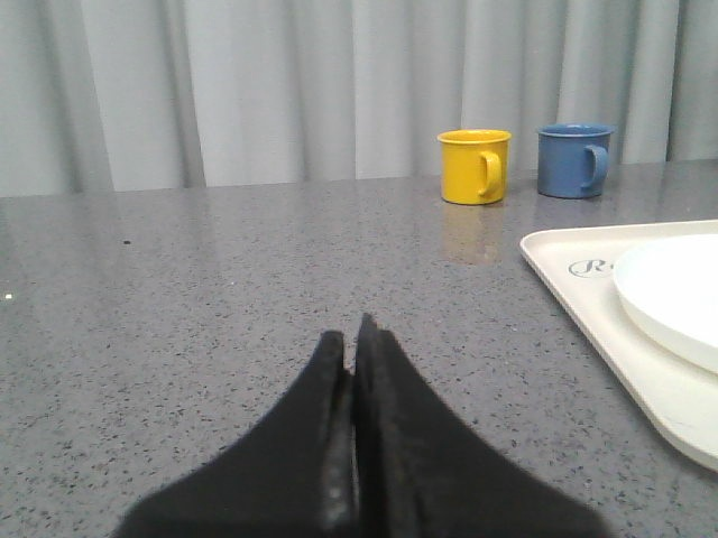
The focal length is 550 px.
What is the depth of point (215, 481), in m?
0.06
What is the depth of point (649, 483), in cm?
21.1
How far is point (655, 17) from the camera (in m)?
0.68
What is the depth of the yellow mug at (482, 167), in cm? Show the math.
Actual span ≈ 6.5 cm
Edge pixels: (443, 167), (506, 167)
Span in pixels = 506 − 443 = 63 px
Depth = focal length × actual span / span in pixels = 550 × 6.5 / 63 = 56.7 cm
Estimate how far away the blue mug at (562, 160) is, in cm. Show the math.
Actual span ≈ 7.0 cm
Edge pixels: (539, 160), (607, 160)
Span in pixels = 607 − 539 = 68 px
Depth = focal length × actual span / span in pixels = 550 × 7.0 / 68 = 56.6 cm
